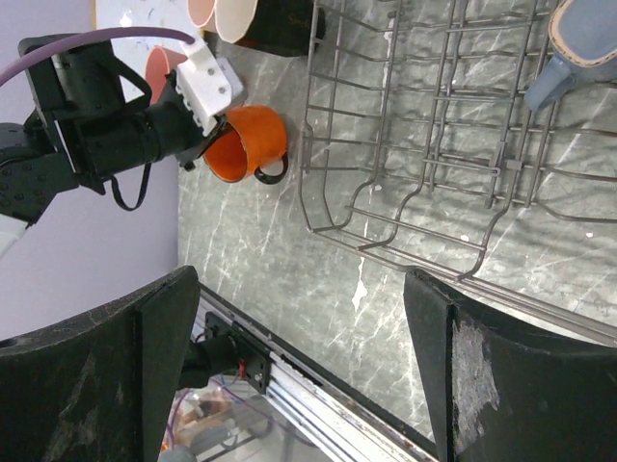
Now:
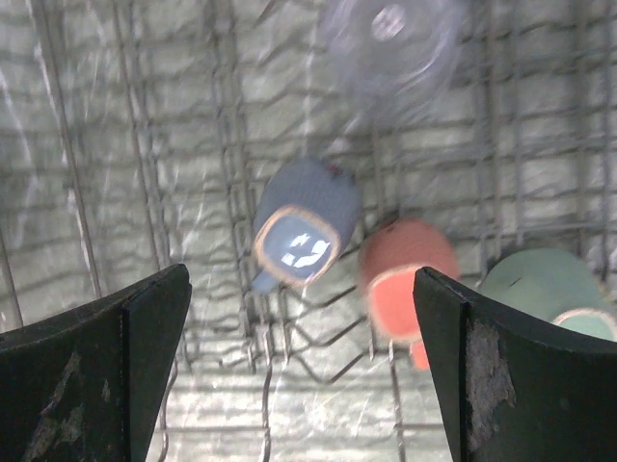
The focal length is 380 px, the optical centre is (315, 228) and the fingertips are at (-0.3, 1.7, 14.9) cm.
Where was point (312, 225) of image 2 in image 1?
out of view
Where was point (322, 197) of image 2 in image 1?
out of view
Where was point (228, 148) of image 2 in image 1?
out of view
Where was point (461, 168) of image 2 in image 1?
out of view
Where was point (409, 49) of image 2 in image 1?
out of view
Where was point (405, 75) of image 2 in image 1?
out of view
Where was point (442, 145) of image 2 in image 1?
out of view
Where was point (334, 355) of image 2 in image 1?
[581, 217]
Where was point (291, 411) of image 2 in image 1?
[509, 261]
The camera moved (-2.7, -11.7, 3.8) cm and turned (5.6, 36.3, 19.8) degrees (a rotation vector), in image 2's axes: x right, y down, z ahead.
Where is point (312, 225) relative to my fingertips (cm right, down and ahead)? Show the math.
In image 1: out of view, so can't triangulate
Depth ≈ 19.8 cm
Right of the camera = (x - centre x) * depth / focal length = (312 - 315) * 19.8 / 380 = -0.2 cm
Down from the camera = (y - centre y) * depth / focal length = (225 - 228) * 19.8 / 380 = -0.2 cm
From the fingertips = (right, down, depth) - fingertips = (-0.2, -0.2, 19.8) - (-0.3, 1.7, 14.9) = (0.1, -1.9, 4.9) cm
Would closing now pinch that exact spot? no
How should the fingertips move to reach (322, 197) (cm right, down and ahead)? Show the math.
In image 1: out of view, so can't triangulate
Depth ≈ 21.3 cm
Right of the camera = (x - centre x) * depth / focal length = (322 - 315) * 21.3 / 380 = 0.4 cm
Down from the camera = (y - centre y) * depth / focal length = (197 - 228) * 21.3 / 380 = -1.7 cm
From the fingertips = (right, down, depth) - fingertips = (0.4, -1.7, 21.3) - (-0.3, 1.7, 14.9) = (0.7, -3.4, 6.4) cm
Would closing now pinch that exact spot? no
